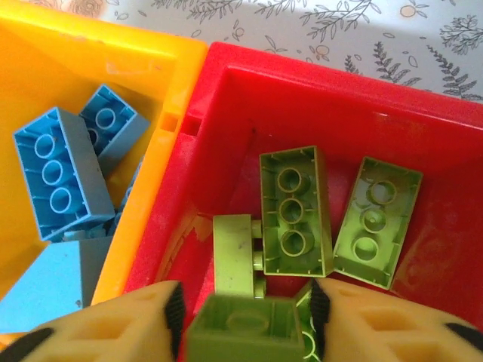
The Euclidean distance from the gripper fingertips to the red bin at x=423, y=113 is 0.08 metres.
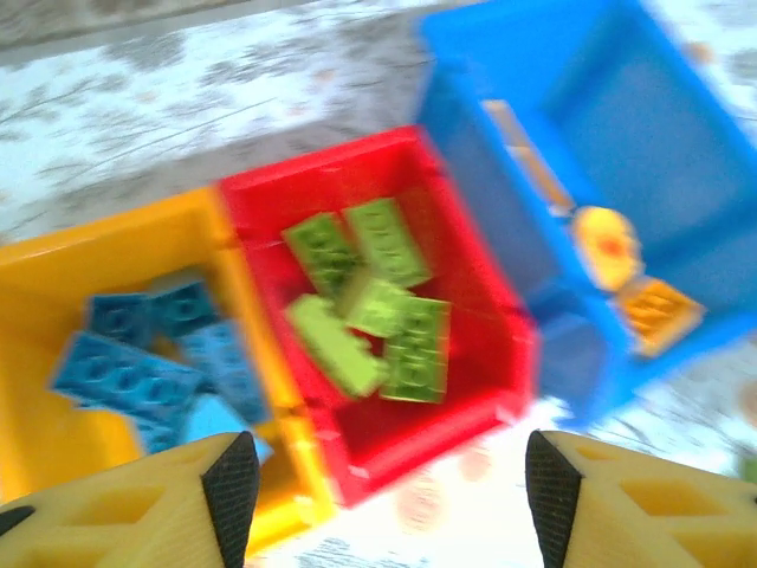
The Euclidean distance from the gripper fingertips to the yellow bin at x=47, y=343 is 0.23 metres.
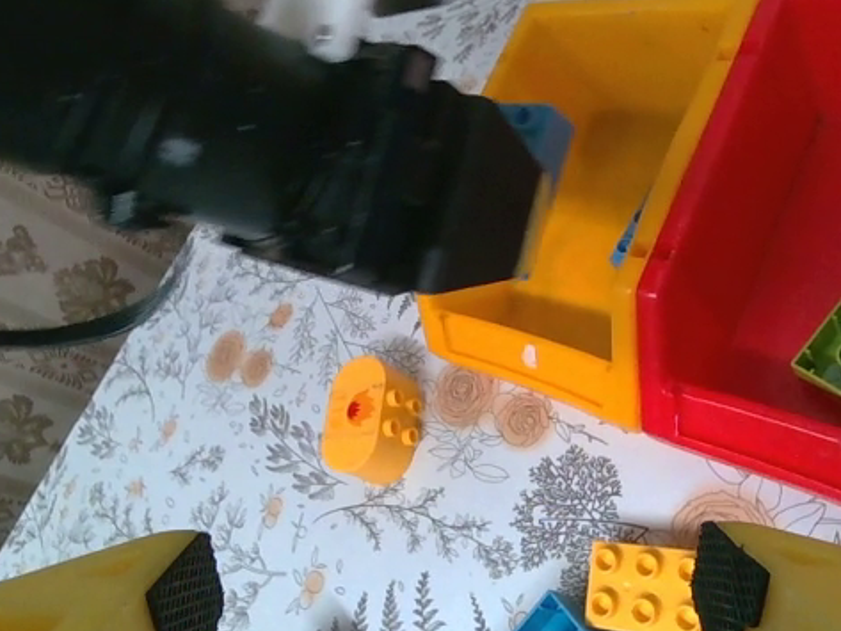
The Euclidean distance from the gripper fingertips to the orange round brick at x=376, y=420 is 0.26 metres.
